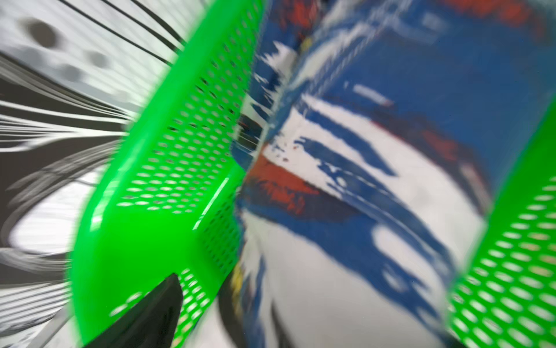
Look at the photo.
(1) Where does the green plastic basket at (159, 227) sit, left or right, with respect to the gripper?
Solution: left
(2) Is the green plastic basket at (159, 227) still farther away than 7 inches along the line the tool tip is pointing?
Solution: no
